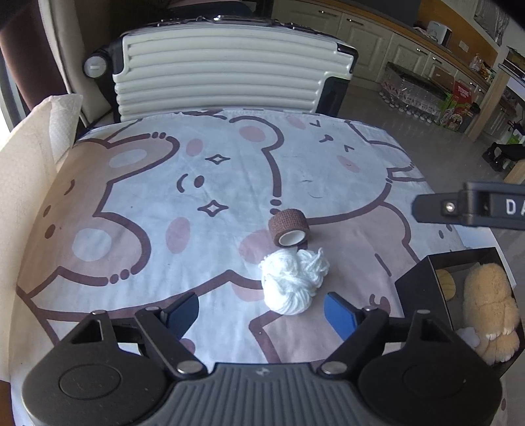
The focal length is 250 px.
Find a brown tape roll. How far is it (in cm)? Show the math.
Location: (288, 228)
Edge pixels: (271, 234), (307, 223)
Size in the image = √((307 - 271)² + (234 - 223)²) = 38 px
True size ≈ 4.2 cm
Distance from the camera = focal length · true size / size in the image = 250 · 4.2 / 38 = 27.6 cm
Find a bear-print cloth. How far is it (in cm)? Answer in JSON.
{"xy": [131, 197], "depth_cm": 30.1}
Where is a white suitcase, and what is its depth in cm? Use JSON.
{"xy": [224, 75], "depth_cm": 38.1}
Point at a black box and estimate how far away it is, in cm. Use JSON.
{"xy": [414, 285], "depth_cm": 24.0}
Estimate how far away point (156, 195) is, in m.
0.307
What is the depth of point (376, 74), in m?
1.140
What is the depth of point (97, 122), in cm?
39.6
